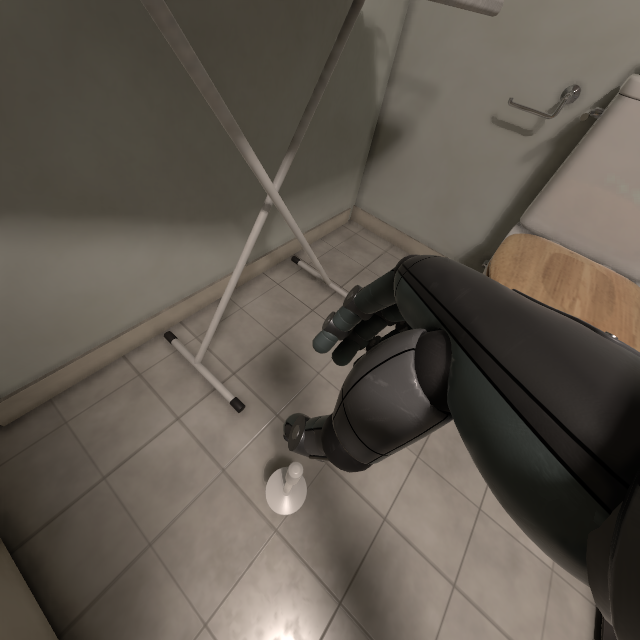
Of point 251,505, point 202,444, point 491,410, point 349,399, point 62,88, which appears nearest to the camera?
point 491,410

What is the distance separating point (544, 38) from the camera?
0.806m

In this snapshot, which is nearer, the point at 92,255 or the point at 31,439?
the point at 92,255

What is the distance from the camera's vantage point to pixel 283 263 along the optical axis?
126.4 centimetres

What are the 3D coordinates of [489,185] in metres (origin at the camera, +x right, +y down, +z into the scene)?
(0.677, -0.537, 1.086)

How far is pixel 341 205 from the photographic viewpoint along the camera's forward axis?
1.419m

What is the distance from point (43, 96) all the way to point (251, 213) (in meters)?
0.555

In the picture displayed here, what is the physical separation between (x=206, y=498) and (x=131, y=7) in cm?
100.5

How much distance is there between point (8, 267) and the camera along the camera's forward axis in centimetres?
53.8

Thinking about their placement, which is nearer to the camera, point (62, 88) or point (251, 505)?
point (62, 88)

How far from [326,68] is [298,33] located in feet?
0.787

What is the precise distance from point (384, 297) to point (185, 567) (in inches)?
31.10

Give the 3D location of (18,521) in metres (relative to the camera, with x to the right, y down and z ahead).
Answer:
(-0.671, 0.449, 0.605)

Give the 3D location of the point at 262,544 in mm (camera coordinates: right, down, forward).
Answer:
(-137, 533, 646)

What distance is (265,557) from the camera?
63.2 centimetres

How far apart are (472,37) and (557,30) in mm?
235

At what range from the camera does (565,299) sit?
25.77 inches

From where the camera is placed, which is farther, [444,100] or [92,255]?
[444,100]

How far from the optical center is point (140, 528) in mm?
630

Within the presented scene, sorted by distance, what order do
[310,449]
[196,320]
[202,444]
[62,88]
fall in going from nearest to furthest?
[310,449] → [62,88] → [202,444] → [196,320]

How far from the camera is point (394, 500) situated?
744mm

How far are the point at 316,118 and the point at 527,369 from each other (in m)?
1.120

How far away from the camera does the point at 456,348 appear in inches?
3.03
